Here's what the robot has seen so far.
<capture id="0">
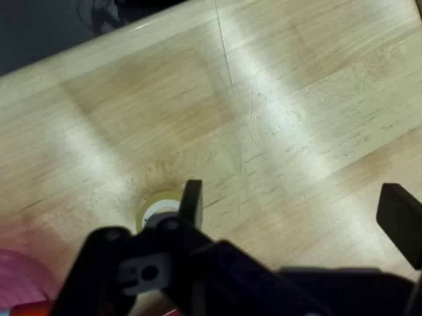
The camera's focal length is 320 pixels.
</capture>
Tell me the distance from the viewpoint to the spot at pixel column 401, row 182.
Around 28.5 centimeters
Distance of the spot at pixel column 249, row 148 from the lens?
Around 25.9 centimeters
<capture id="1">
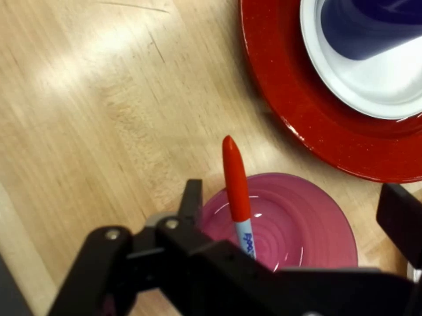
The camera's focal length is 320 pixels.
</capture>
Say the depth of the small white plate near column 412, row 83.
Around 26.3 centimeters
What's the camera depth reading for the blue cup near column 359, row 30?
Around 22.6 centimeters
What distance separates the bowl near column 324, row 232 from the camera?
Around 22.4 centimeters
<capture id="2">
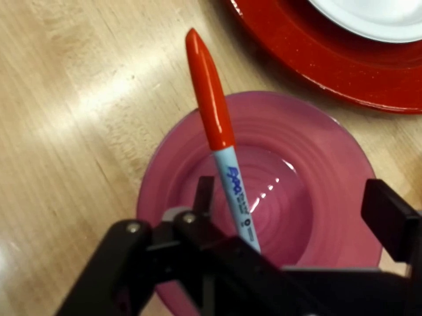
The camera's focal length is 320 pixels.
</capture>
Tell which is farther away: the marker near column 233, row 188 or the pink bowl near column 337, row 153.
The pink bowl
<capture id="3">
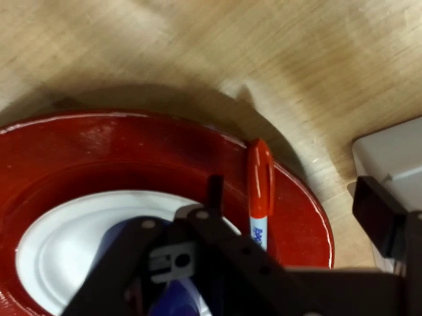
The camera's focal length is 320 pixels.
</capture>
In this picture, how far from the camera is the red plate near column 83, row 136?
Around 15.7 centimeters
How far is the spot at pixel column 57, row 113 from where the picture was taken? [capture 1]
Around 21.9 centimeters
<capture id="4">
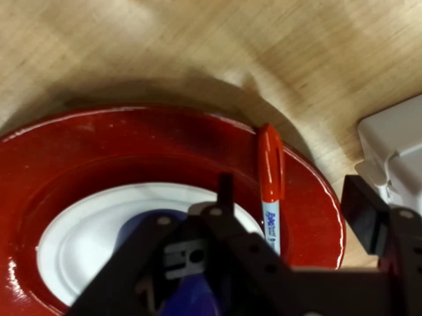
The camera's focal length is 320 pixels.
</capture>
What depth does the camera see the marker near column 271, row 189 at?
Around 17.6 centimeters
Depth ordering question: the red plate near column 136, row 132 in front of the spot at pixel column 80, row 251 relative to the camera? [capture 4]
Yep
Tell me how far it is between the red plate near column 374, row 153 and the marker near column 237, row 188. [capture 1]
Around 13.0 centimeters
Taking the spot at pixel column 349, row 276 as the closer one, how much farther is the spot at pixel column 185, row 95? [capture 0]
Around 15.5 centimeters
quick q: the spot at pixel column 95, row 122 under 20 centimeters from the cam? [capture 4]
Yep
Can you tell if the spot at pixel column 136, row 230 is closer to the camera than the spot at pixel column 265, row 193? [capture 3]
Yep
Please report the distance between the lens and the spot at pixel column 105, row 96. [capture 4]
Around 17.2 centimeters
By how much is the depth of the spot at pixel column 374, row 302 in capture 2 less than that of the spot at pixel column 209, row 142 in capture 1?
15.8 centimeters
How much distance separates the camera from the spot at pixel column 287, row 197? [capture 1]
Around 22.7 centimeters
